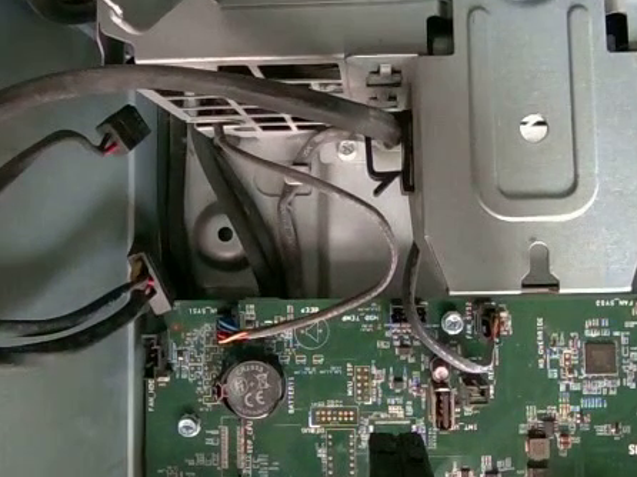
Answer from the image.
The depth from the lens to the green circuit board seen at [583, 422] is 20 centimetres.
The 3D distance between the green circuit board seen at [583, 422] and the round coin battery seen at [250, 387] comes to 12 centimetres.
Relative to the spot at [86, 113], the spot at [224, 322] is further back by 3 centimetres.
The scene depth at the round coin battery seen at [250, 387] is 20 centimetres.
